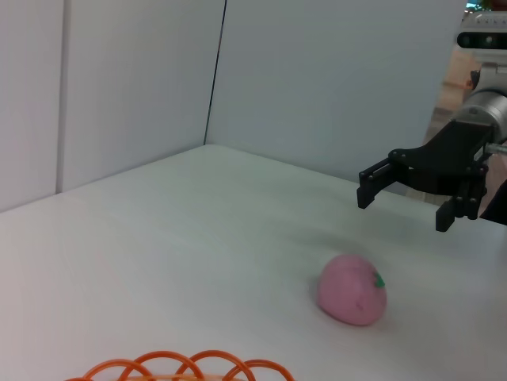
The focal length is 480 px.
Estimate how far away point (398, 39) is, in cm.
74.4
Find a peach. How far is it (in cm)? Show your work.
Pixel: (352, 290)
Edge pixels: (319, 278), (385, 300)
Apparent span = sqrt((385 - 319)**2 + (300 - 278)**2) = 70 px
True span ~ 5.7 cm
Depth = focal length * true span / apparent span = 480 * 5.7 / 70 = 39.1 cm
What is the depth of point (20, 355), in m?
0.318
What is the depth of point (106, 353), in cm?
33.3
